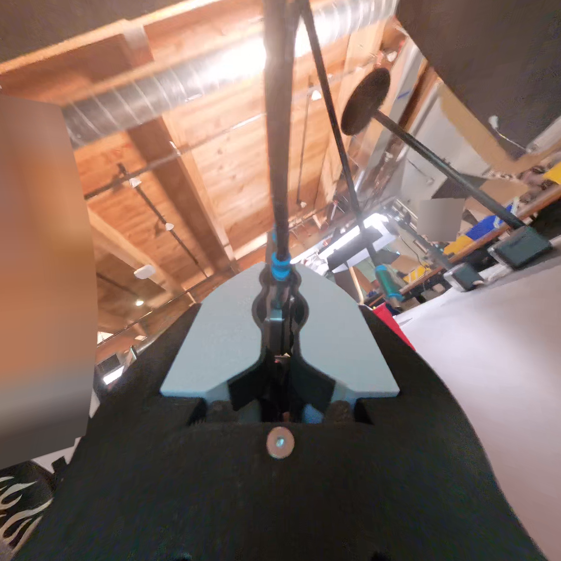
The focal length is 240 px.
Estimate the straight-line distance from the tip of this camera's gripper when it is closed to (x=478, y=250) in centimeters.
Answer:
238.7

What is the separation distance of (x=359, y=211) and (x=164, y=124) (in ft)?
7.330

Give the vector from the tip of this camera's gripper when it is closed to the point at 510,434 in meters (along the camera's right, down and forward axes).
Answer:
(0.156, 0.113, 0.015)

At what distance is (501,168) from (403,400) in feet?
1.804

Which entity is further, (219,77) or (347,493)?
(219,77)

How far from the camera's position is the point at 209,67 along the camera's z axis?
158.2cm

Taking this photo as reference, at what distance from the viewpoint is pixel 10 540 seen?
0.210 meters

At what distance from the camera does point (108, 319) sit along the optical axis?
4.291 m

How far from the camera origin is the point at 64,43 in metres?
0.983

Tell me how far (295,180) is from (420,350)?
454.3 cm

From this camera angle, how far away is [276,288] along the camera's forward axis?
12.4cm

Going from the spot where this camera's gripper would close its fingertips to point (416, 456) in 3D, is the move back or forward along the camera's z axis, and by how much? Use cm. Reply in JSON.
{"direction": "back", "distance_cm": 9.7}

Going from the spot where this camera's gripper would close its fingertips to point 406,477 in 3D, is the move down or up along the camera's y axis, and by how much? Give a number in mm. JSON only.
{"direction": "down", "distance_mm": 46}

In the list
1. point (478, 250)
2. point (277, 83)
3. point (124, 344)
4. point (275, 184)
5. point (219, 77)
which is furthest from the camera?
point (124, 344)

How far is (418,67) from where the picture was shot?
9.188ft

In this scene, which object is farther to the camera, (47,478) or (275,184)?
(47,478)

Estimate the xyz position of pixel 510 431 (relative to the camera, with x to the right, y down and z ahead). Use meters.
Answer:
(0.158, 0.104, 0.162)

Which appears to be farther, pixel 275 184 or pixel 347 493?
pixel 275 184

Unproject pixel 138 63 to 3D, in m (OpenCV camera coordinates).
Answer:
(-1.004, -1.539, 1.669)

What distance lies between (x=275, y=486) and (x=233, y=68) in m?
2.239

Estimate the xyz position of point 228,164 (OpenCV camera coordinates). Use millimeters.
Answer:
(-726, -1621, 3278)

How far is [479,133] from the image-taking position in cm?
42.5

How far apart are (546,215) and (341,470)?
2.112 m

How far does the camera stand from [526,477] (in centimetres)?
13.0

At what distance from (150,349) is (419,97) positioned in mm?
5928

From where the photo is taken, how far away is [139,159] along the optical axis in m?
2.549

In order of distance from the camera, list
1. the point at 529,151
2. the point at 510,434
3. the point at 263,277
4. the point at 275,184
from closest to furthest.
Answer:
the point at 275,184 < the point at 263,277 < the point at 510,434 < the point at 529,151
